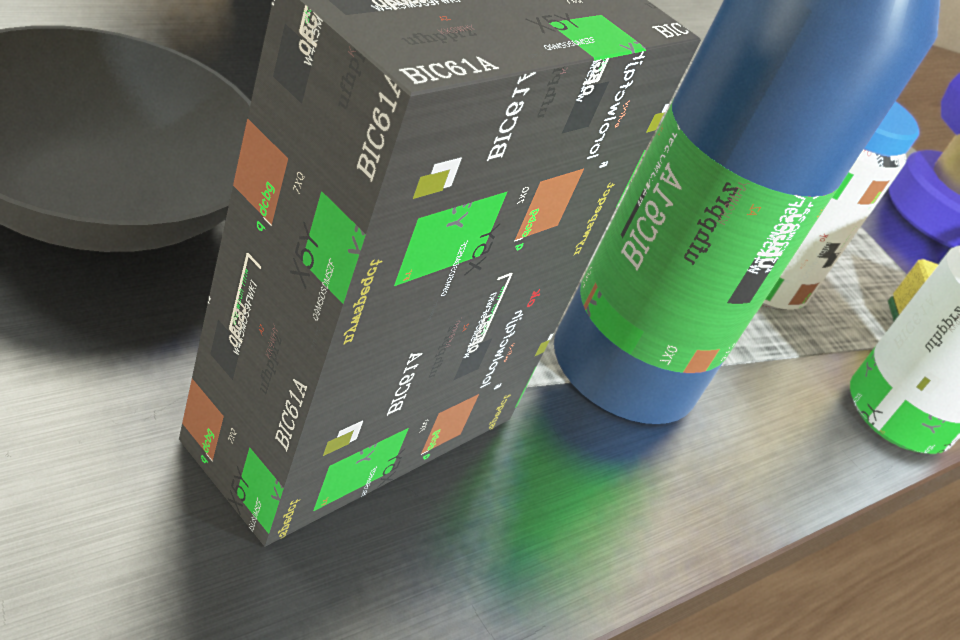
Looking at the box @ x=410, y=231 and the surface at x=944, y=318, what sits nearer the lens is the box @ x=410, y=231.
The estimated depth of the surface at x=228, y=409 from the camera is 42.6 centimetres.
As for the surface at x=434, y=281 and the bowl @ x=113, y=139, the farther away is the bowl @ x=113, y=139.
Measured in 3D, the distance from the bowl @ x=113, y=139 to the box @ x=410, y=231 is 31.4 centimetres.
The z-distance from the camera to the surface at x=465, y=11 is 35.4 centimetres.
The surface at x=95, y=89 has a depth from the camera of 59.9 centimetres.
The image puts the surface at x=433, y=327 at a depth of 41.0 centimetres.
